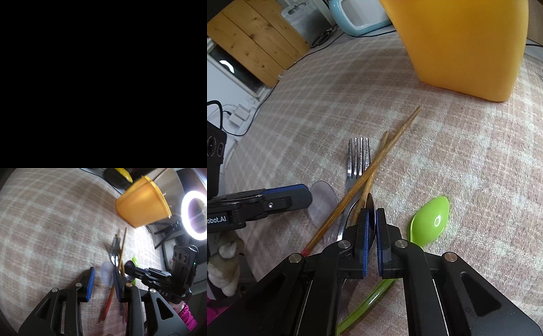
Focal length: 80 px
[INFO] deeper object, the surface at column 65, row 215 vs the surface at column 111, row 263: the surface at column 111, row 263
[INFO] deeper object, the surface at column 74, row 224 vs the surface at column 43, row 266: the surface at column 74, row 224
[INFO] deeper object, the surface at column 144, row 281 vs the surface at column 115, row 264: the surface at column 115, row 264
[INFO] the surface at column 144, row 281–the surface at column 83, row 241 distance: 5.2 inches
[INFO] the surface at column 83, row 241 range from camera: 5.0 inches
